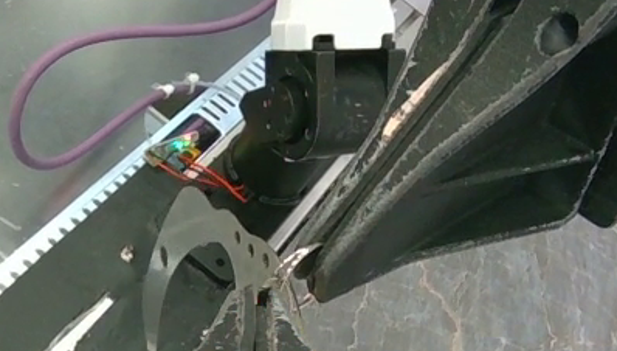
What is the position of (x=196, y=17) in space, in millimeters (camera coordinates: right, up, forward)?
(-99, 137, 594)

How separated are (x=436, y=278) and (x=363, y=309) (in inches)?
3.04

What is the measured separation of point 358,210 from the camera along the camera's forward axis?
162 millimetres

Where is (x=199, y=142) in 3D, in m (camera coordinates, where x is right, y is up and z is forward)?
(-0.085, 0.025, 0.516)

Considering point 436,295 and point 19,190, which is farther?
point 436,295

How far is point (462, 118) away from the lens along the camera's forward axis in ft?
0.508

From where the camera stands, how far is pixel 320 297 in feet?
0.553

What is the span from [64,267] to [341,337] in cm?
19.7

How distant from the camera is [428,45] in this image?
6.49 inches

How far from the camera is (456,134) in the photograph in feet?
0.509

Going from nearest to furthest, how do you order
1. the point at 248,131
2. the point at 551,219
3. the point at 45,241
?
the point at 551,219 < the point at 45,241 < the point at 248,131

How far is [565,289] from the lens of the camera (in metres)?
0.590

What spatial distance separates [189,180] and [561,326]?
33.2cm

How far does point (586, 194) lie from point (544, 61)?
56 millimetres

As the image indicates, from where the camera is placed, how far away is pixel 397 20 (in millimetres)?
711

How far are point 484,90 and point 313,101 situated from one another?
24.6 centimetres

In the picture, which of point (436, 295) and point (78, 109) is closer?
point (78, 109)

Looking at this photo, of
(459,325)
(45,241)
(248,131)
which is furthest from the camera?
(459,325)

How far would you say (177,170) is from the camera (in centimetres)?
48.4

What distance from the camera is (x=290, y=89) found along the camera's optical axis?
0.401 metres

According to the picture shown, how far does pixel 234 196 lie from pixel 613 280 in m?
0.365

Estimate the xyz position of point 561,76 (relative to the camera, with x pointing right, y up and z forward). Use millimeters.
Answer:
(63, 24, 174)

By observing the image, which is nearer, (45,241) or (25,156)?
(25,156)
